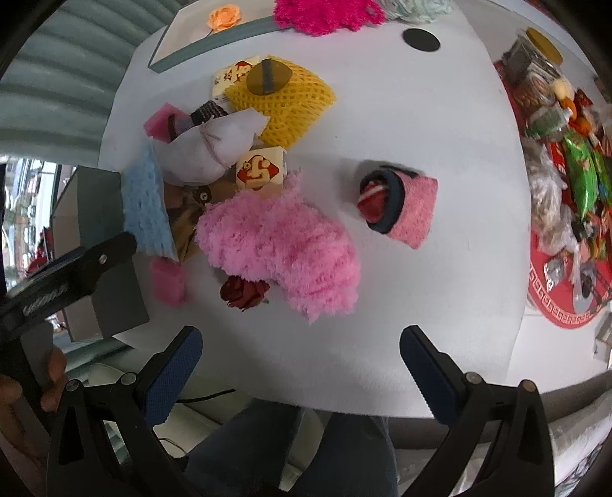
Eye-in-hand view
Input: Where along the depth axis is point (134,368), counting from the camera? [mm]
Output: 657 millimeters
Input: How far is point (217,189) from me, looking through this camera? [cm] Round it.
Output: 22 centimeters
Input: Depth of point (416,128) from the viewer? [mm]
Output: 193 millimeters
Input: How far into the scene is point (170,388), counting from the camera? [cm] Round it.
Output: 7 centimeters
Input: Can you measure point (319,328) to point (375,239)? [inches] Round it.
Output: 4 inches
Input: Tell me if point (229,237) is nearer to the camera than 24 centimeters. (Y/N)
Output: Y
